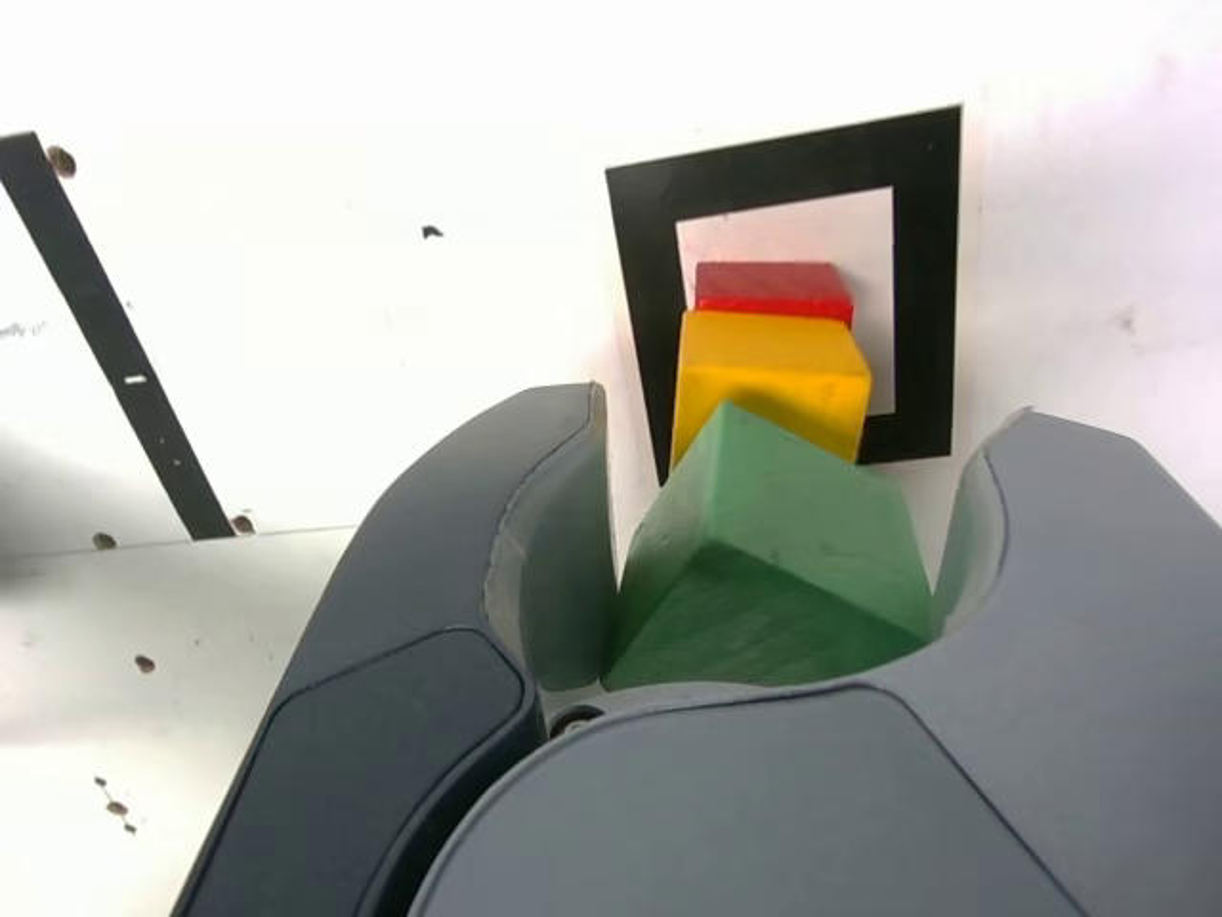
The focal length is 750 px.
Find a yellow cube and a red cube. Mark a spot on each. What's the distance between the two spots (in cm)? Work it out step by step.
Yellow cube: pixel (774, 383), depth ≈ 15.8 cm
Red cube: pixel (774, 287), depth ≈ 19.8 cm
Gap in the image plane ≈ 3.1 cm
Depth gap = 19.8 - 15.8 = 4.0 cm
Distance = √(gap in the image plane² + depth gap²) = √(3.1² + 4.0²) = 5.1 cm
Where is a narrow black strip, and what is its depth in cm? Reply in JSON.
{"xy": [113, 344], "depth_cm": 25.9}
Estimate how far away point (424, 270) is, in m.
0.235
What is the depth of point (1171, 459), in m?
0.237
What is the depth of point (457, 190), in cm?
22.2
